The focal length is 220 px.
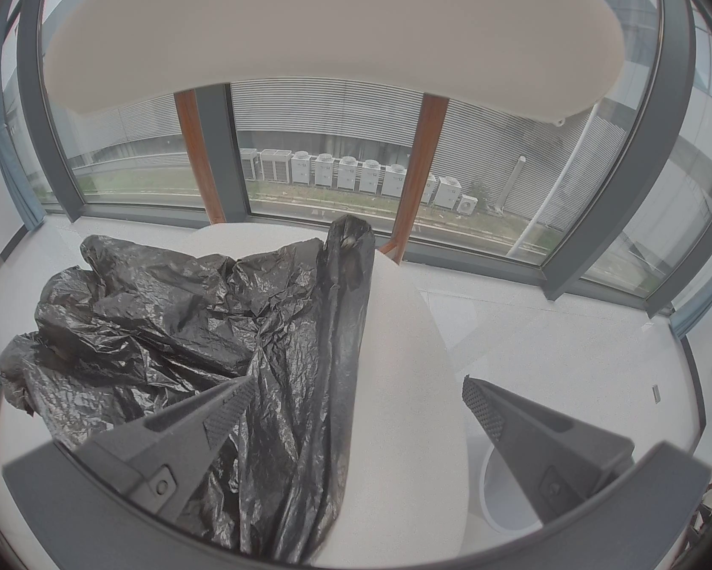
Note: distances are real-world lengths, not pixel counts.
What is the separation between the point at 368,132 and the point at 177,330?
0.71 m

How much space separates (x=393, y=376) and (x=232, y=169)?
83.5 cm

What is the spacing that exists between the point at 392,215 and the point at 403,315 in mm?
697

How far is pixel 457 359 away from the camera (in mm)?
656

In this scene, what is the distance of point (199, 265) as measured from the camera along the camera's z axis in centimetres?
14.8

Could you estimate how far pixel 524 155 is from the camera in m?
0.56

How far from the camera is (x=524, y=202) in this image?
0.69m

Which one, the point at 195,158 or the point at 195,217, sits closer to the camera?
the point at 195,158

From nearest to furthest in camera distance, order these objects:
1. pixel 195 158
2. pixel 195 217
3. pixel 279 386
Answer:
1. pixel 279 386
2. pixel 195 158
3. pixel 195 217

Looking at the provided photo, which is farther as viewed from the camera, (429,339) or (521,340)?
(521,340)

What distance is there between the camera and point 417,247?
88.3 cm

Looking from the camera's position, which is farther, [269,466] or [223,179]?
[223,179]

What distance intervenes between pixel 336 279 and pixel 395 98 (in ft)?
2.07

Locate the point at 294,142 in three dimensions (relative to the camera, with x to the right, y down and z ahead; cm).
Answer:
(-20.3, -46.9, 63.3)

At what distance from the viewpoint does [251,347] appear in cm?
14.3

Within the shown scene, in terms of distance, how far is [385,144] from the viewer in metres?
0.62

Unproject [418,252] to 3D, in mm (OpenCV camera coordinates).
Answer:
(254, -130, 869)

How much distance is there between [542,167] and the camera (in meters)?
0.57

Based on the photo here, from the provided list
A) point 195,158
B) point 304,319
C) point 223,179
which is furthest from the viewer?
point 223,179

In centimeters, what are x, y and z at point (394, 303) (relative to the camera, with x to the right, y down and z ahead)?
(3.9, 1.9, 22.1)

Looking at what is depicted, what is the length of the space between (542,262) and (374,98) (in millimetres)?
1056

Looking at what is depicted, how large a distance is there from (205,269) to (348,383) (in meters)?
0.13

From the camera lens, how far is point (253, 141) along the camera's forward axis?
628 millimetres
